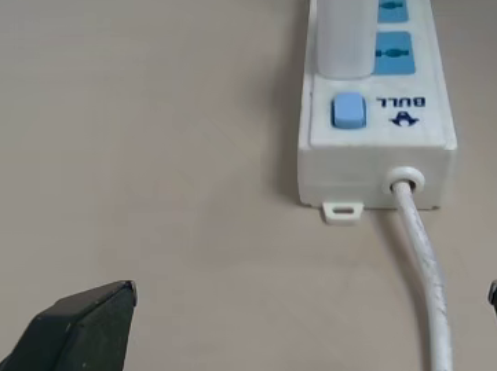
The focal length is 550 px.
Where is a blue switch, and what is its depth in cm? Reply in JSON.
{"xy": [347, 107], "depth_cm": 20.1}
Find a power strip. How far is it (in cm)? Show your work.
Location: (377, 129)
Edges: (303, 82), (443, 82)
Span in the image = 443 - 303 = 140 px
Actual span ~ 5.4 cm
Depth = focal length * actual span / span in the image = 550 * 5.4 / 140 = 21.2 cm
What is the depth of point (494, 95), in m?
0.26
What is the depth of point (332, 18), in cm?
19.5
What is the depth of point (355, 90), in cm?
21.1
